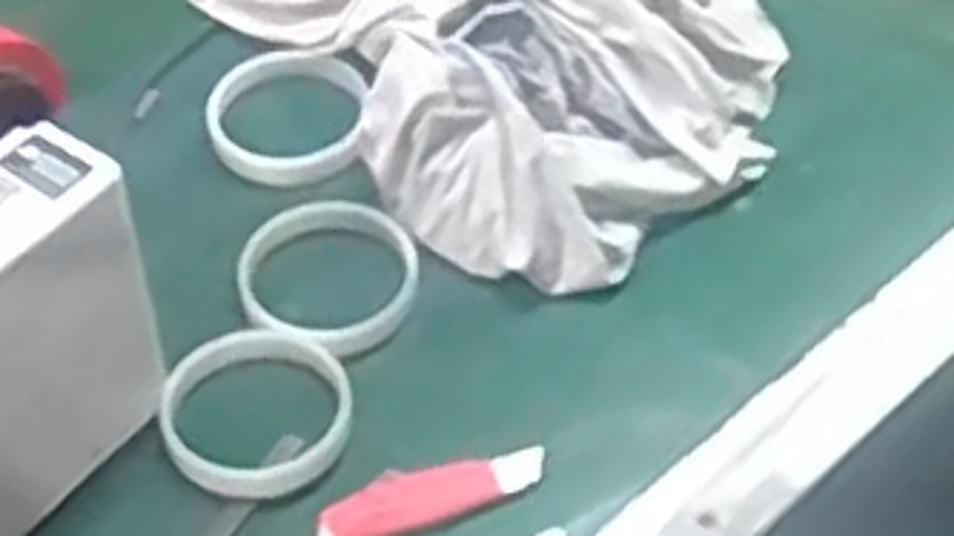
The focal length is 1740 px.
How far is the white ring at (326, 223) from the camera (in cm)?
81.6
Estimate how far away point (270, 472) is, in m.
0.758
